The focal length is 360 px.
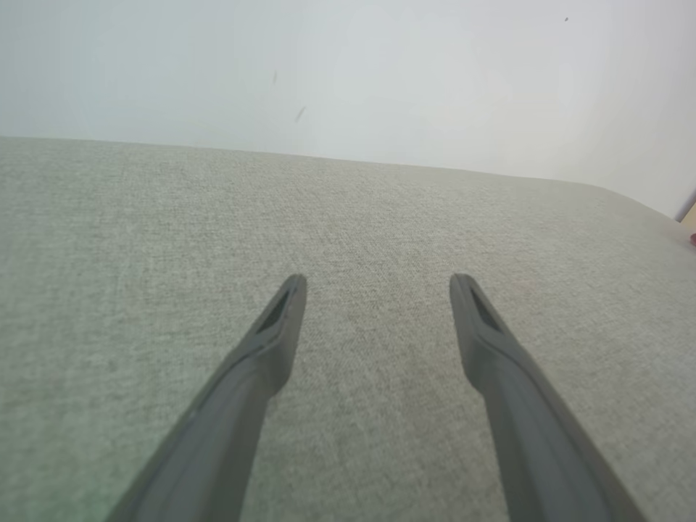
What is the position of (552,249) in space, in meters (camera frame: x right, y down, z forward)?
(0.143, -0.009, 0.235)

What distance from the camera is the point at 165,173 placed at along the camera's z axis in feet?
0.626

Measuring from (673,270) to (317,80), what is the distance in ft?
1.347

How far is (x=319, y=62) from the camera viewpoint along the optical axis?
424mm

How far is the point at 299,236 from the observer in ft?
0.542

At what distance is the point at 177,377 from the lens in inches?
3.81

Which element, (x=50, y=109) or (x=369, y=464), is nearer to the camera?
(x=369, y=464)

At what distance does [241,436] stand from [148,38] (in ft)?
1.366

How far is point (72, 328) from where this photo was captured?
0.334 ft

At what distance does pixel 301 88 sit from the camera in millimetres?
433

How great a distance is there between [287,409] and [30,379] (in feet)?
0.208

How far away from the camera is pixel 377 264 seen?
162 millimetres

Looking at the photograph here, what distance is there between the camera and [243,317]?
0.117 m

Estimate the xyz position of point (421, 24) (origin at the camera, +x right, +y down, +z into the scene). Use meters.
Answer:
(0.092, -0.294, 0.439)

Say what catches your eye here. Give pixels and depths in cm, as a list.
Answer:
- white wall [374, 66]: 45.0 cm

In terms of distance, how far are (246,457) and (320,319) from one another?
6.1 cm

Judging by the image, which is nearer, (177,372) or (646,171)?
(177,372)

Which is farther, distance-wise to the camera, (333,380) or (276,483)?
(333,380)
